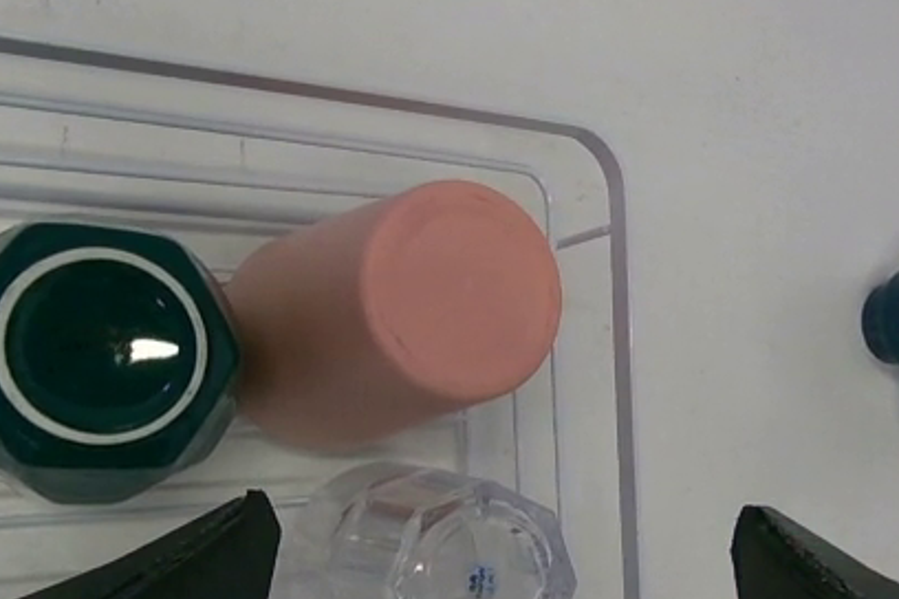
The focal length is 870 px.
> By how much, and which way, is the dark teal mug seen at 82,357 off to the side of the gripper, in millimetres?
Left by 100 mm.
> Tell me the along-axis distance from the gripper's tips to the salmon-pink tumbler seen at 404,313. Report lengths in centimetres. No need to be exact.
8 cm.
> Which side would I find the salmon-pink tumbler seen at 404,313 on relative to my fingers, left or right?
Left.
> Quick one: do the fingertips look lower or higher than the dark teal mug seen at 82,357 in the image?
Lower.
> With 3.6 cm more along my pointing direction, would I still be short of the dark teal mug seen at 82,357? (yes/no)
Yes.
